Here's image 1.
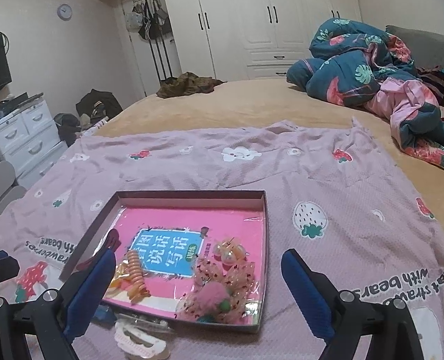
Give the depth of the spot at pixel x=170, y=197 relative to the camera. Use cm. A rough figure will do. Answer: 40 cm
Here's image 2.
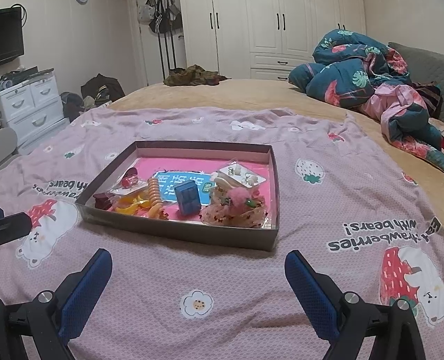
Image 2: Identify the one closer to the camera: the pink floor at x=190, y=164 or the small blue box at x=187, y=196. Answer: The small blue box
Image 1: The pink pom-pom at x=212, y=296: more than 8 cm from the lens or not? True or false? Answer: True
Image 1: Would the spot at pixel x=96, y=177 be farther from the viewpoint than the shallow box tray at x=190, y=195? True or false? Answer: True
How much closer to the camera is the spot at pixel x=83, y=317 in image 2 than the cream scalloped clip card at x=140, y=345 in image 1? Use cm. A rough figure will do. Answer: 12 cm
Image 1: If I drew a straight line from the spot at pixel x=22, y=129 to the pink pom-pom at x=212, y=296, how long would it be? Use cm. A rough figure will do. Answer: 164 cm
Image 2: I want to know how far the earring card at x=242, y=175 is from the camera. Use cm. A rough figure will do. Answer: 32 cm
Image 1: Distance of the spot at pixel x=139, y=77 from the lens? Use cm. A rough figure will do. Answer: 304 cm
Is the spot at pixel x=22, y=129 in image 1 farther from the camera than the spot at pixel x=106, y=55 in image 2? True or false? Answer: False
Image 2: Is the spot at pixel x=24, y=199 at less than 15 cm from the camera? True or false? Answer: False
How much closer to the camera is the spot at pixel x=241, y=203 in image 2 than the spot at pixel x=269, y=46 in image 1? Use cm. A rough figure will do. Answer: 187 cm
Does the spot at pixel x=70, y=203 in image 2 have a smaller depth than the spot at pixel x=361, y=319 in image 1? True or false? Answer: False
